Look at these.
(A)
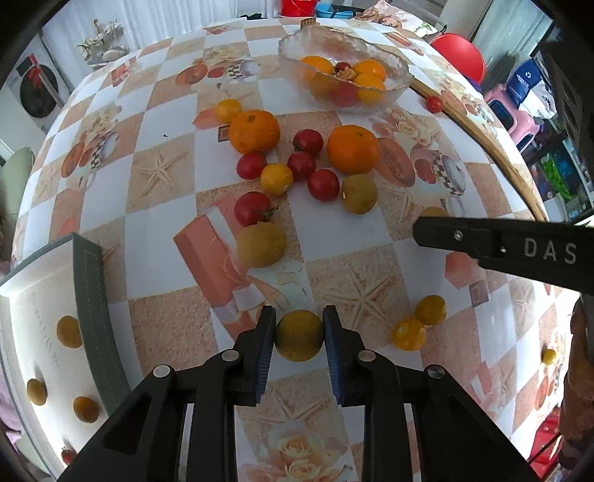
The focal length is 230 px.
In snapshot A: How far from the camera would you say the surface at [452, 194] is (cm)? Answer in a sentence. The distance between the lens and the surface at [452, 194] is 16.9 centimeters.
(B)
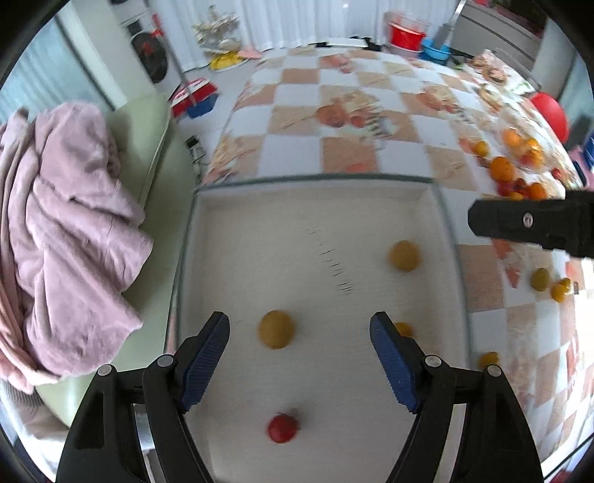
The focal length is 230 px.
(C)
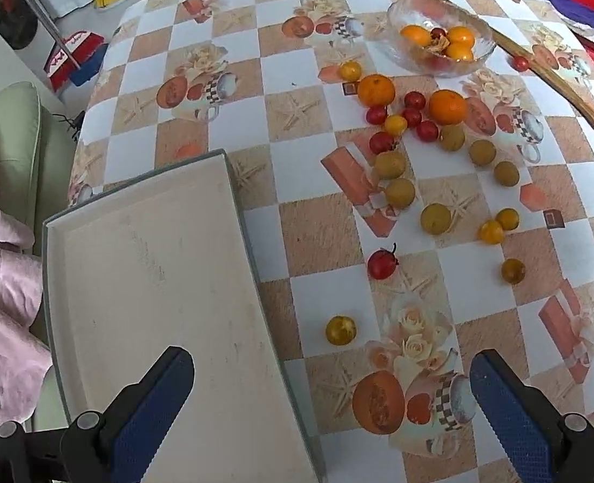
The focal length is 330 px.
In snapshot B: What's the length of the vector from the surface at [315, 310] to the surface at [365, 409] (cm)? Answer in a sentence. The estimated distance from the surface at [365, 409] to the surface at [315, 310] is 8.9 centimeters.
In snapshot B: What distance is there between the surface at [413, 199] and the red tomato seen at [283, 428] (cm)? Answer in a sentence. Taking depth into account, the surface at [413, 199] and the red tomato seen at [283, 428] are 22.2 centimeters apart.
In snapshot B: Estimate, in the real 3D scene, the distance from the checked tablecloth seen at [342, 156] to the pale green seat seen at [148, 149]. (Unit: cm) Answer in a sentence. The checked tablecloth seen at [342, 156] and the pale green seat seen at [148, 149] are 54.0 centimeters apart.
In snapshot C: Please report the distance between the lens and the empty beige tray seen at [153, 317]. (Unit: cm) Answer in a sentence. The empty beige tray seen at [153, 317] is at a depth of 26.9 centimeters.
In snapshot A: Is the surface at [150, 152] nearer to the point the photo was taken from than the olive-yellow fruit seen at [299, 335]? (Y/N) N.
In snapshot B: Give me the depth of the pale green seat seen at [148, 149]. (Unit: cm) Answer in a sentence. Seen from the camera, the pale green seat seen at [148, 149] lies at a depth of 47.2 centimeters.
